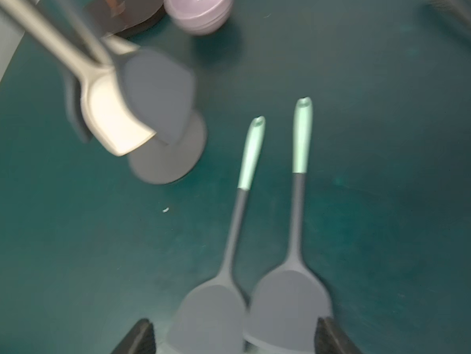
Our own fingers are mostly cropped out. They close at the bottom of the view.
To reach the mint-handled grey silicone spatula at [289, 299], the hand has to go right.
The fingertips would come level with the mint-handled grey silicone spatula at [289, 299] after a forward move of 16.2 centimetres.
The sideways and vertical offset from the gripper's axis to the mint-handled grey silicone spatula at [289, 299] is 6.7 centimetres to the right and 16.8 centimetres down.
